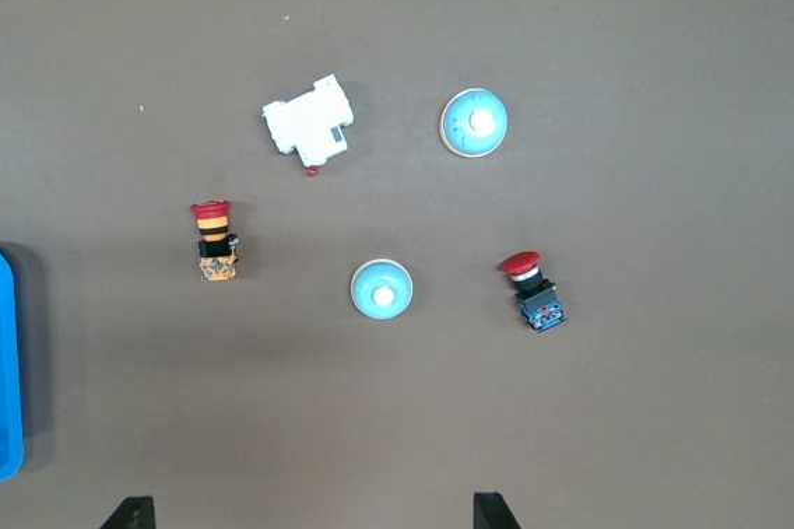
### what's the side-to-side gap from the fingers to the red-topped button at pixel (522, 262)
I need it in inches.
7.3 inches to the right

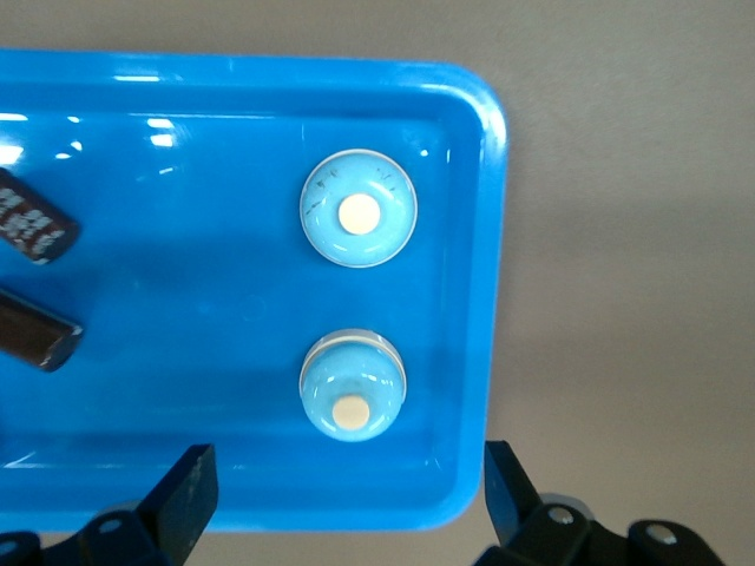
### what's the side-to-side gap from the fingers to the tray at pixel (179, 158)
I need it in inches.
3.9 inches to the left

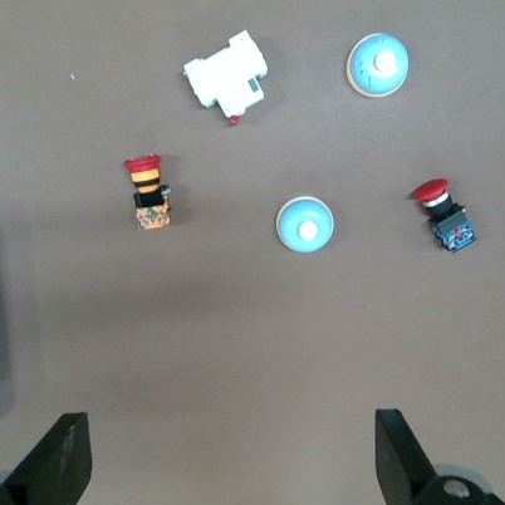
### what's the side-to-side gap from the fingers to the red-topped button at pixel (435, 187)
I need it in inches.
7.8 inches to the right

